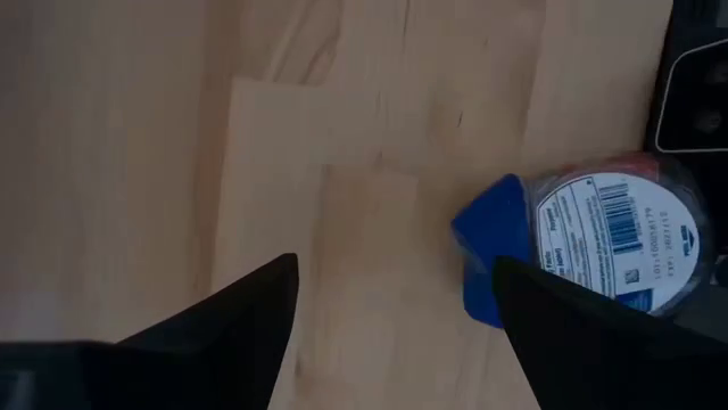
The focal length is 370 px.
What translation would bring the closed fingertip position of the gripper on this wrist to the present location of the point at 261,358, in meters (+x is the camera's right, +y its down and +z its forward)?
(-0.032, 0.012, -0.032)

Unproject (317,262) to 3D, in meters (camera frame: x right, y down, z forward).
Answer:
(-0.024, 0.027, 0.182)

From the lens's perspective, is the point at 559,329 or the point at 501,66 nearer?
the point at 559,329

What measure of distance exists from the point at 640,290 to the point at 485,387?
9.1cm

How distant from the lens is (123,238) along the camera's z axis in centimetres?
17.9

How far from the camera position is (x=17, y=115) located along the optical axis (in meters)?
0.172

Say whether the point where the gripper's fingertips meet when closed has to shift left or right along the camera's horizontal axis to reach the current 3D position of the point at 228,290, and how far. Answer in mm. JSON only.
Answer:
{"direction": "left", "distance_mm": 40}

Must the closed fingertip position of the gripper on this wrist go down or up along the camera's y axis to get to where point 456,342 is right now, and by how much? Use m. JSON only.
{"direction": "down", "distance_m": 0.049}

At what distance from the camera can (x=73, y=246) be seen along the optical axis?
179 mm

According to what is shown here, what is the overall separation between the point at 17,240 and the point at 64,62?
3.51 inches

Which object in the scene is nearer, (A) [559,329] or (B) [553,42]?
(A) [559,329]

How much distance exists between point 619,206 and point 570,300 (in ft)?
0.275

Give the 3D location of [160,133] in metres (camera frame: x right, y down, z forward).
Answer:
(-0.098, -0.036, 0.174)

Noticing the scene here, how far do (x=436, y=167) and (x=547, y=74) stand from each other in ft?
0.228

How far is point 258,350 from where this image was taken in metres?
0.076

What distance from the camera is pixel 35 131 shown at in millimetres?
173

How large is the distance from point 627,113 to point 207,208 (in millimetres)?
209

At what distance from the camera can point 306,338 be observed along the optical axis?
0.185 metres

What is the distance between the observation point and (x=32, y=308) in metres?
0.181

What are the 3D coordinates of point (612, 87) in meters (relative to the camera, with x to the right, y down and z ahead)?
(0.119, -0.059, 0.176)

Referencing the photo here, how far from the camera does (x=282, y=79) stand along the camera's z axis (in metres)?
0.173

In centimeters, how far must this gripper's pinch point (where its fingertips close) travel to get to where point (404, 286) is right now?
7.7

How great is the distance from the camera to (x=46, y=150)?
0.174 m

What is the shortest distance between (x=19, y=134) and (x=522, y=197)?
0.754 ft

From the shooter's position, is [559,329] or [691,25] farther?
[691,25]
